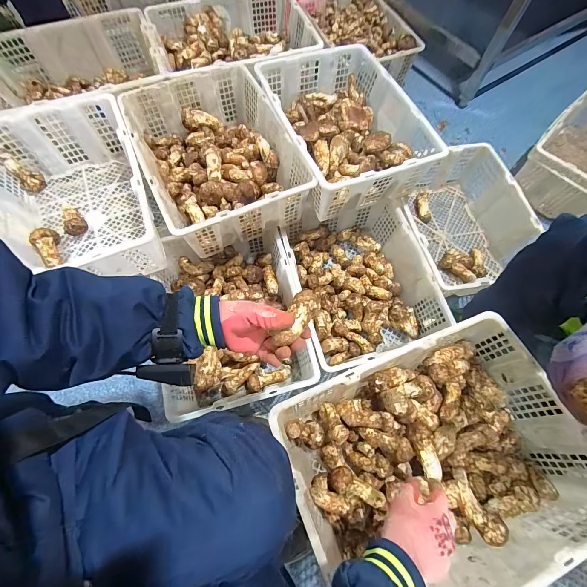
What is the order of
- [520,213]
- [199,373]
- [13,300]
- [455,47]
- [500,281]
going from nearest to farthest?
1. [13,300]
2. [500,281]
3. [199,373]
4. [520,213]
5. [455,47]

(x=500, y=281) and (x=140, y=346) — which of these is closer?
(x=140, y=346)

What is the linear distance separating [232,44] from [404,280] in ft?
2.906

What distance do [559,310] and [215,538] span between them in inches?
24.93

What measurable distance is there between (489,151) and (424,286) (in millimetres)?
529

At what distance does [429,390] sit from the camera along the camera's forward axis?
0.560 metres

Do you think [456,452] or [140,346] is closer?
[140,346]

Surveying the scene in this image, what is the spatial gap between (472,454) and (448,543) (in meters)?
0.252

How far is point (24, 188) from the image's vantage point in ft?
2.522

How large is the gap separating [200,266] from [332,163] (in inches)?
17.53

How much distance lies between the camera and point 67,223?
2.374 ft

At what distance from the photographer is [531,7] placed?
4.162 feet

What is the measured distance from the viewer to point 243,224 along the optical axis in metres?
0.701

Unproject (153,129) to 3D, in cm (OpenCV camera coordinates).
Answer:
(-39.3, -46.0, 82.6)

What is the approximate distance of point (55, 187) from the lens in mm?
807

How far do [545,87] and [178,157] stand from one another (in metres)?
1.577

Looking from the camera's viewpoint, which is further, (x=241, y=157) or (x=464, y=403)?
(x=241, y=157)

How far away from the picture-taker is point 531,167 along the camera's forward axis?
3.117 feet

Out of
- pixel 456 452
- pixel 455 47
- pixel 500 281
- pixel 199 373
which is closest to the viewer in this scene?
pixel 456 452

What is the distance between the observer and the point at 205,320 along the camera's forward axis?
390 mm

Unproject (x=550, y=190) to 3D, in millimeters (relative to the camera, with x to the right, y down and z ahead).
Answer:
(840, -338, 963)

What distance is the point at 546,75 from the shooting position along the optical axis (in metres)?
1.303

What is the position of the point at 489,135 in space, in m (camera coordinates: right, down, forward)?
(0.771, -0.622, 1.156)
